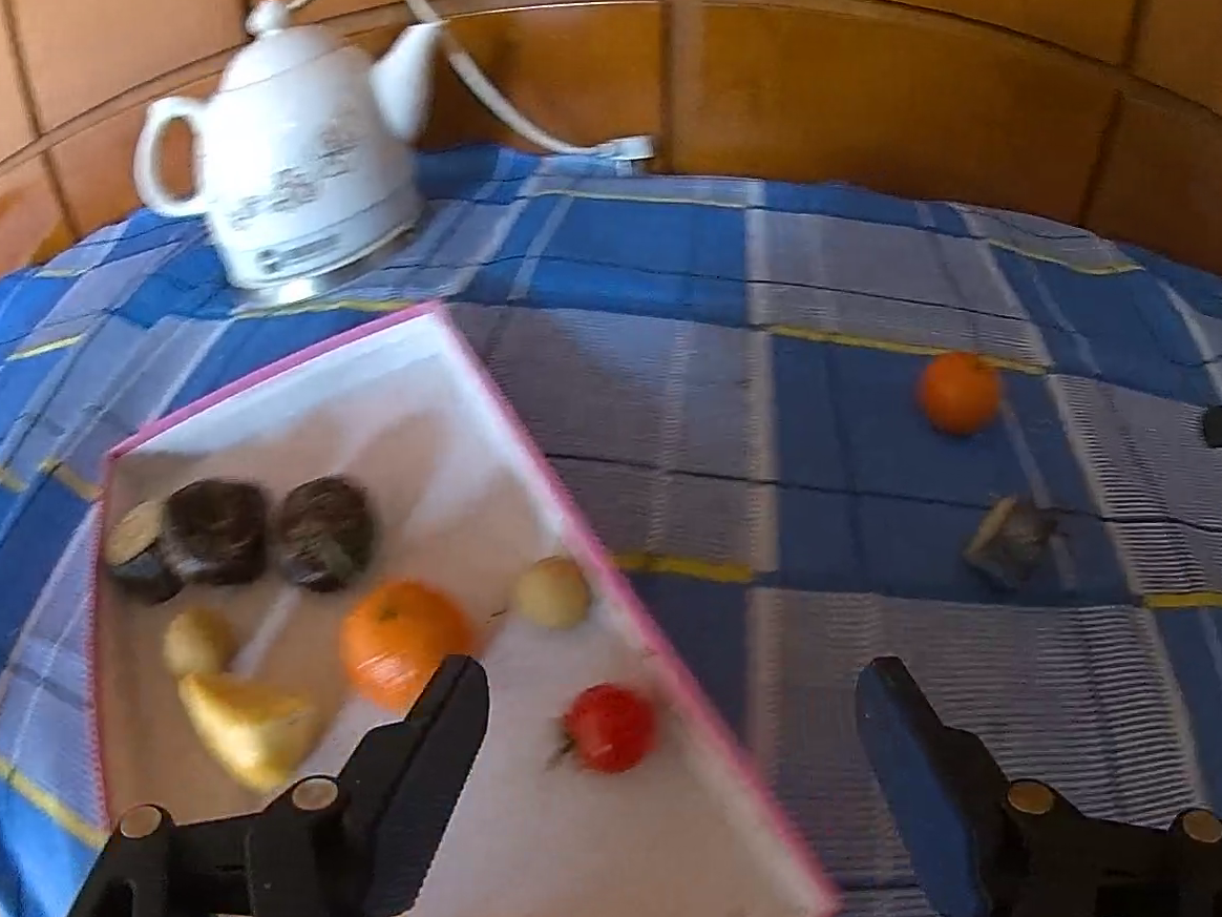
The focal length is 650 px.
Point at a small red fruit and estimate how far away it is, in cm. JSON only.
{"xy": [608, 724], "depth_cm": 16.7}
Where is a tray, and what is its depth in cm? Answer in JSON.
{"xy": [584, 914], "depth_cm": 14.9}
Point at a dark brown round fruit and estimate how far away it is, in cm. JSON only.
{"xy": [328, 535], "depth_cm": 20.4}
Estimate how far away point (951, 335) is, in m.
0.34
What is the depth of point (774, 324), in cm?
33.7
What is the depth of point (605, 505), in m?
0.25
